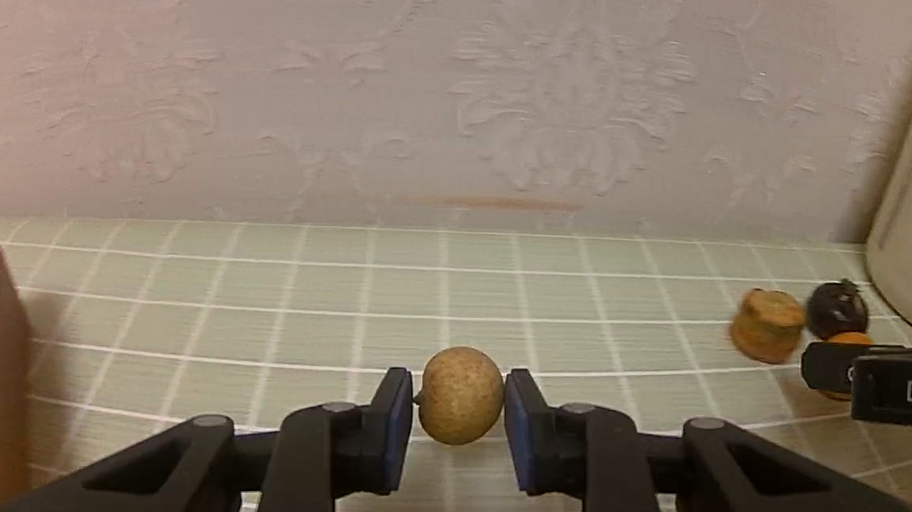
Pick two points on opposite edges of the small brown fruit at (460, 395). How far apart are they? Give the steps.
Physical size ~ 2.5 cm
Opposite edges: (460, 347), (460, 444)
Apparent size = 444 - 347 = 97 px
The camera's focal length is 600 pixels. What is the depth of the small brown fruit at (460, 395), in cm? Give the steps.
Depth = focal length * physical size / apparent size = 600 * 2.5 / 97 = 15.5 cm
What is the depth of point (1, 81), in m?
0.28
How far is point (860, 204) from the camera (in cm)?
36.2
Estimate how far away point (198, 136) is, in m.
0.32
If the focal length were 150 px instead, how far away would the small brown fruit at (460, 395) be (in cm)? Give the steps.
Depth = focal length * physical size / apparent size = 150 * 2.5 / 97 = 3.9 cm
